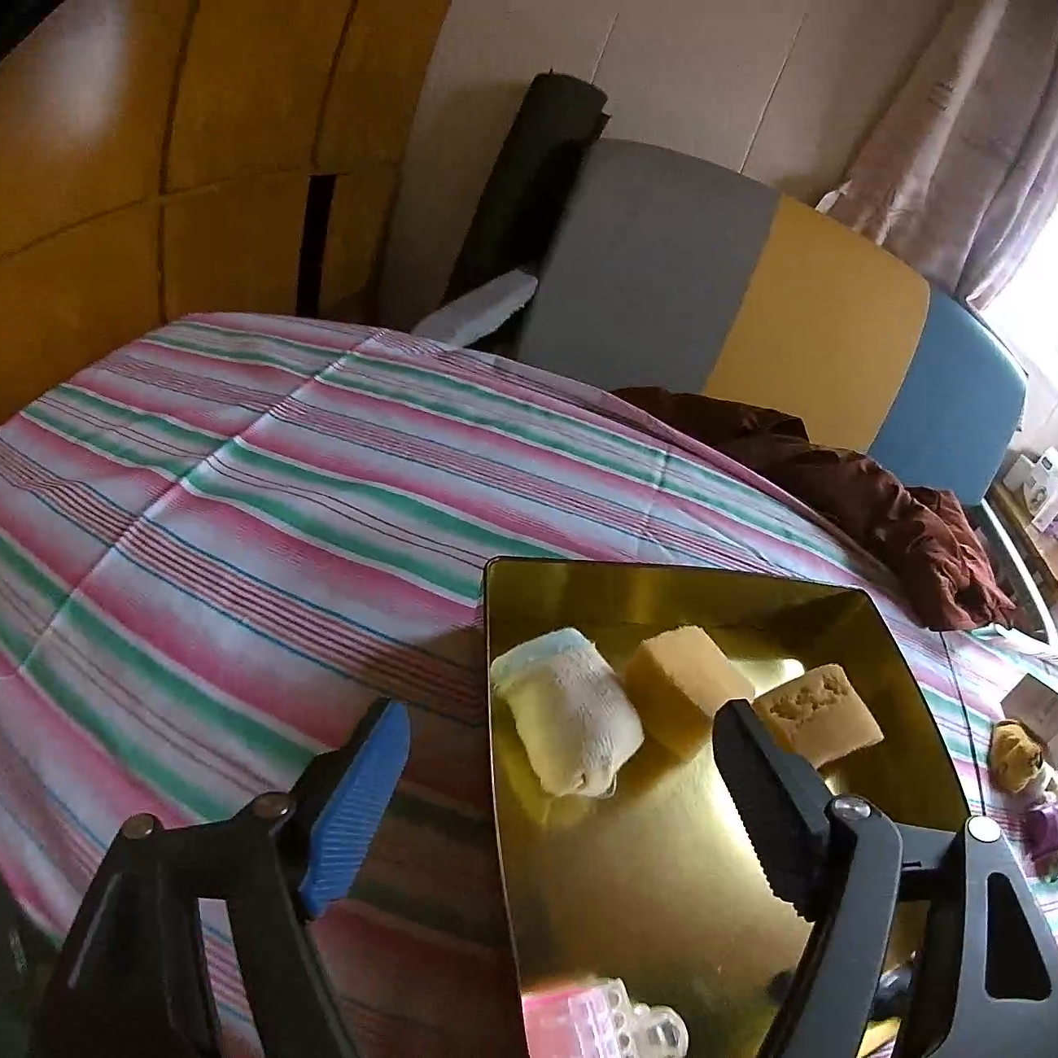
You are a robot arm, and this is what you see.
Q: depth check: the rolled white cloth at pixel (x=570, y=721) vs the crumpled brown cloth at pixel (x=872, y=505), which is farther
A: The crumpled brown cloth, I'd say.
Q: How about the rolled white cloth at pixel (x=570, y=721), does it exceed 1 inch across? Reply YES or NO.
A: YES
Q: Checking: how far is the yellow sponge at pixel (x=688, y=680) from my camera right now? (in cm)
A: Estimated at 22.3 centimetres.
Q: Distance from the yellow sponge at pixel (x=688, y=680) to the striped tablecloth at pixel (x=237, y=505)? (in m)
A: About 0.299 metres apart.
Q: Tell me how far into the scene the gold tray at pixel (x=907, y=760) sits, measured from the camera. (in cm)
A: The camera is 25.5 centimetres from the gold tray at pixel (x=907, y=760).
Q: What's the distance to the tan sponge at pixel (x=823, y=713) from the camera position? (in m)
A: Roughly 0.255 metres.
